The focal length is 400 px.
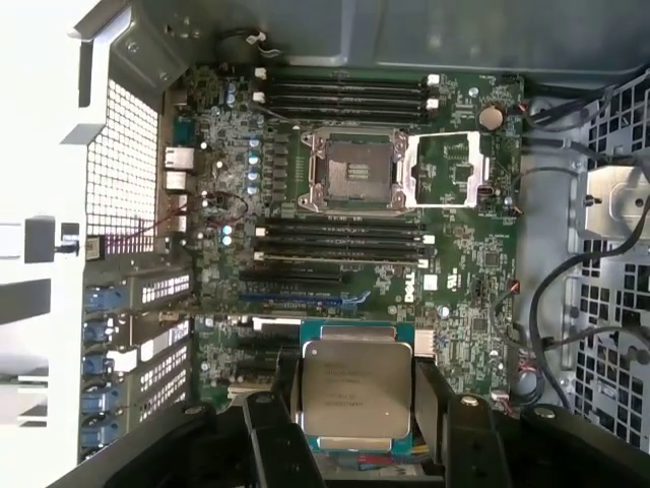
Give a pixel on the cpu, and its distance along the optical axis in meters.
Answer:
(352, 388), 0.156 meters

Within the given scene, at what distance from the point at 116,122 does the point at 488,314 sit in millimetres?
329

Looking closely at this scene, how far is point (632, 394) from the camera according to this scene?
29.3 centimetres

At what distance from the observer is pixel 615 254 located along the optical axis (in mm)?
289

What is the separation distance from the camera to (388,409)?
156 mm

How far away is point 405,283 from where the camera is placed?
356 mm

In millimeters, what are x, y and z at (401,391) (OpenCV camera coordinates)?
(29, 56, 156)

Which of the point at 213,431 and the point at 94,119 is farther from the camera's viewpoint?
the point at 94,119

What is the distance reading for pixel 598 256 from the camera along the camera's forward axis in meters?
0.312

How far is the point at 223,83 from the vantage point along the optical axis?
35.4 centimetres

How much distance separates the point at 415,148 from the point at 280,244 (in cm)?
14.2

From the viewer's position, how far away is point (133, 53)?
246mm

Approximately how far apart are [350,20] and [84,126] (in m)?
0.187

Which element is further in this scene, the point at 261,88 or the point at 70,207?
the point at 261,88

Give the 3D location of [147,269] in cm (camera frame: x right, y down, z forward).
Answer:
(-12.8, 1.5, 28.7)

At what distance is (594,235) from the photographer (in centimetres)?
27.8

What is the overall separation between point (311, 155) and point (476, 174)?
0.139 metres
